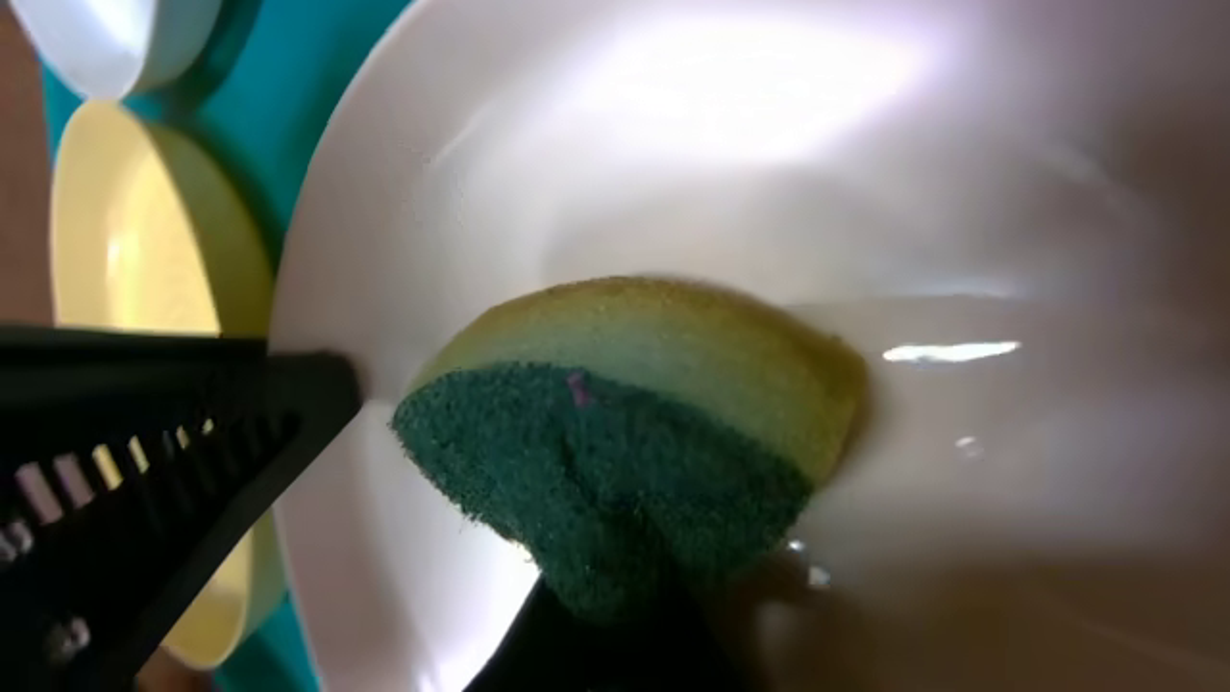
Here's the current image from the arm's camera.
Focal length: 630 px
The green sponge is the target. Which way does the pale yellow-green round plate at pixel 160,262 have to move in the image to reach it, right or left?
right
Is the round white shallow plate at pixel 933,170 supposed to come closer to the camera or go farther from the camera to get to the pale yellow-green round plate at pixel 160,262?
farther
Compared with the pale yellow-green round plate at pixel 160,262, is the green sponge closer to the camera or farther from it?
closer
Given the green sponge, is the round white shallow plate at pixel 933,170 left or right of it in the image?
right
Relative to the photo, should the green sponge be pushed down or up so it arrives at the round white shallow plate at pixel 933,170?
up
